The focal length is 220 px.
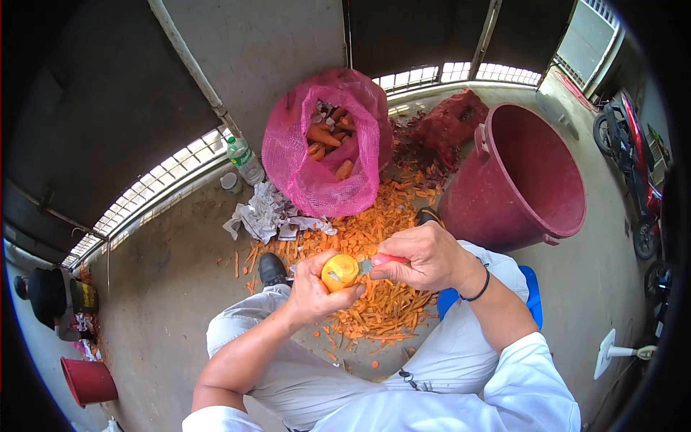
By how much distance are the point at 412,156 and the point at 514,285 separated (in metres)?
0.82

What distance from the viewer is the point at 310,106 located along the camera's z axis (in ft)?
1.70

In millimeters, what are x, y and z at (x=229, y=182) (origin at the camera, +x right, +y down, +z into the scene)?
(-531, -175, 933)

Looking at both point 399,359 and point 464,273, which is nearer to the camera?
point 464,273

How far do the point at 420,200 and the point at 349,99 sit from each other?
1.851ft

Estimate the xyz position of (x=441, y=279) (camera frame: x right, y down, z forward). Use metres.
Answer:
(0.123, 0.074, 0.248)

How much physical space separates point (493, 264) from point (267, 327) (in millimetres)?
424

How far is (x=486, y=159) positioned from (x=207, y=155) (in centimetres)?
132.8

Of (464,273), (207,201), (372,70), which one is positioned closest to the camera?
(464,273)

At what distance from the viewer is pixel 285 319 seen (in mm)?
279

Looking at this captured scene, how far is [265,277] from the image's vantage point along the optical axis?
32.12 inches

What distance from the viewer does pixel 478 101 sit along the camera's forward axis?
38.98 inches

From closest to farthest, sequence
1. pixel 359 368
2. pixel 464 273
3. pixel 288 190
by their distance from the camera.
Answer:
pixel 464 273 → pixel 288 190 → pixel 359 368

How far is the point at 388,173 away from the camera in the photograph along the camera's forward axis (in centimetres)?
100.0

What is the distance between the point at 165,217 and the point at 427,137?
1511 mm

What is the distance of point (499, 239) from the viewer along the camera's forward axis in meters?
0.56

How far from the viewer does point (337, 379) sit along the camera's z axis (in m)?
0.38

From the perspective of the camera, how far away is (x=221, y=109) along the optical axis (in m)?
0.79

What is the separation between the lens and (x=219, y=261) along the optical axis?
90.8cm

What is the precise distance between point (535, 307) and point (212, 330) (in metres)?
0.88

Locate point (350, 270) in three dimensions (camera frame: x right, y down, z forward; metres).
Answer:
(0.010, 0.059, 0.254)

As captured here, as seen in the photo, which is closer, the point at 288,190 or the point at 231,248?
the point at 288,190
